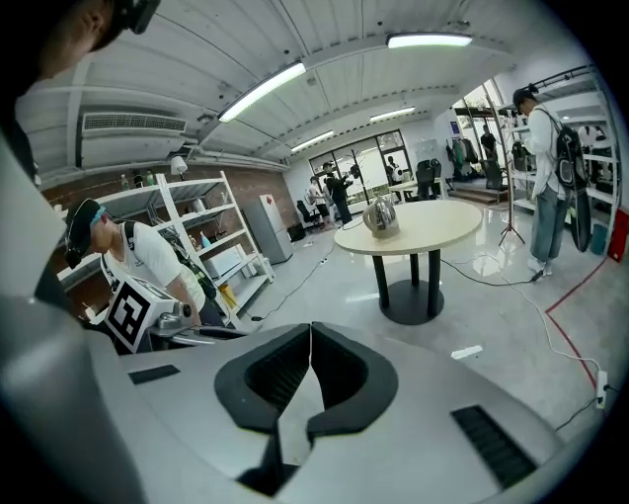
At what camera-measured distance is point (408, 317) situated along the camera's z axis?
1055 millimetres

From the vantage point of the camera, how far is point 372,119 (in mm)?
2898

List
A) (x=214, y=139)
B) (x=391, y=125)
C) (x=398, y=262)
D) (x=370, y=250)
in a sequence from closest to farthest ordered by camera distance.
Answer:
(x=370, y=250) < (x=398, y=262) < (x=214, y=139) < (x=391, y=125)

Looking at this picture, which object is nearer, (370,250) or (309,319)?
(370,250)

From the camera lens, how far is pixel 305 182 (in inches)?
212.33

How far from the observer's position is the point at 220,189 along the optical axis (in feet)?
8.774

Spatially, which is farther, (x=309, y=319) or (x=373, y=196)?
(x=373, y=196)

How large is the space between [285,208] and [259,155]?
201.7 centimetres

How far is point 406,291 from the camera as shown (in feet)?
4.323

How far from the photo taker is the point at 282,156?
191.07 inches

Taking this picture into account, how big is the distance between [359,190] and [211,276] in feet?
17.858

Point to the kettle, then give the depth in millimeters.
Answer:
(380, 215), 743 millimeters

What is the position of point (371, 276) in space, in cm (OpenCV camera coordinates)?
(71.7, 30.4, 180.5)

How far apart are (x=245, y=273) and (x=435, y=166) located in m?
4.404

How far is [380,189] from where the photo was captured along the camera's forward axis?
525.3 cm

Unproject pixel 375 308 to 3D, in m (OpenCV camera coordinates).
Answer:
(0.573, 0.532, 1.303)

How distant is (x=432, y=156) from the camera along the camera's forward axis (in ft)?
12.175

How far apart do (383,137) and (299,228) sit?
463.9cm
